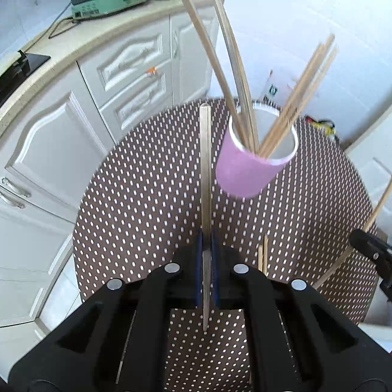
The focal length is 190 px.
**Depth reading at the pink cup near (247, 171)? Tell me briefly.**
190 mm or so.

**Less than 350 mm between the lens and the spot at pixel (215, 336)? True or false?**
True.

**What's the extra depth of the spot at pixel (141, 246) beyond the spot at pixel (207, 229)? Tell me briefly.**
by 125 mm

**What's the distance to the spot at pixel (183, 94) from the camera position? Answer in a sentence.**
I'd estimate 939 mm.

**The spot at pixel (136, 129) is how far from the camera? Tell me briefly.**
297 mm from the camera.

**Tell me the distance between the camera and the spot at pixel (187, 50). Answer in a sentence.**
The depth is 684 mm.

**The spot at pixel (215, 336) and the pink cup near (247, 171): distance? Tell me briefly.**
Roughly 215 mm in a straight line.

